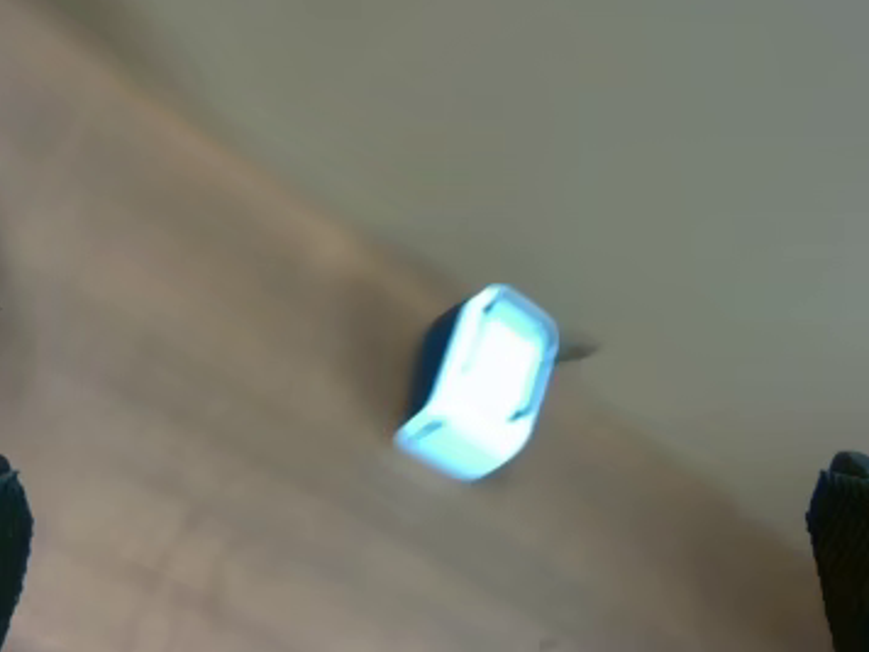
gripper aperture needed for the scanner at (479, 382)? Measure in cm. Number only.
10.5

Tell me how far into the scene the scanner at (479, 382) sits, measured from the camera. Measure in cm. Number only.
60.7

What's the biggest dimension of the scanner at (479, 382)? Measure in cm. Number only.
15.5

